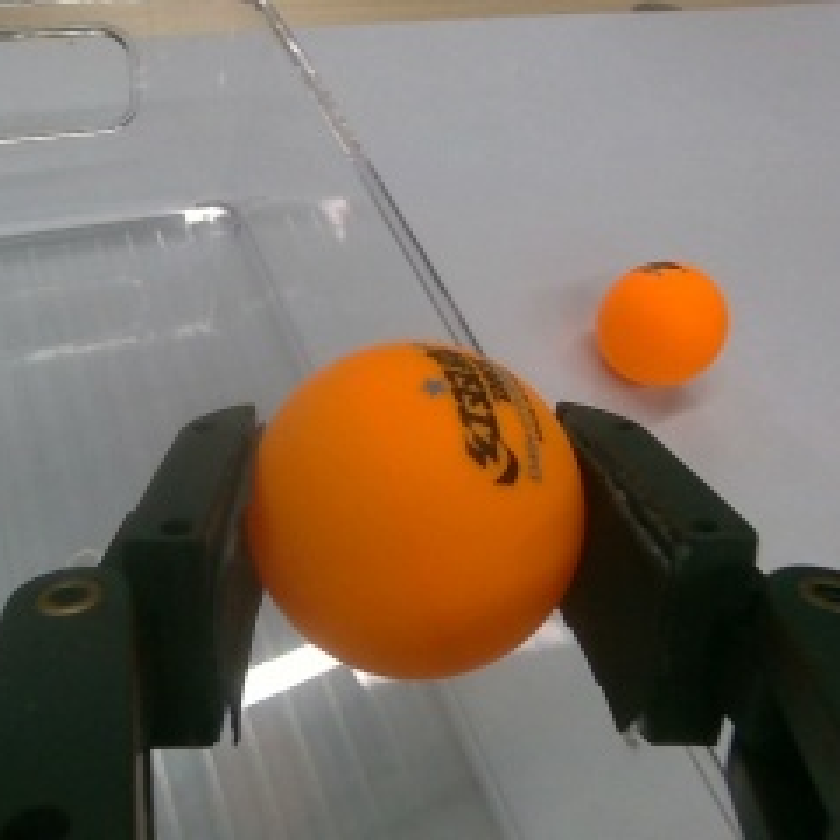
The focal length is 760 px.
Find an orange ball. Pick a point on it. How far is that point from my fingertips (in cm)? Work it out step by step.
Where the fingertips would meet: at (397, 470), depth ~ 11.4 cm
Orange ball: at (418, 498), depth ~ 6.7 cm
Ahead = object depth - fingertip depth = 6.7 - 11.4 = -4.7 cm
Right of the fingertips ~ -0.2 cm
Down from the fingertips ~ -0.1 cm
Straight-line distance = sqrt(ahead**2 + right**2 + down**2) = sqrt((-4.7)**2 + (-0.2)**2 + (-0.1)**2) = 4.7 cm
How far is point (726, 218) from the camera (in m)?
0.322
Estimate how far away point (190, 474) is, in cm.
7.9
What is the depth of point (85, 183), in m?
0.265
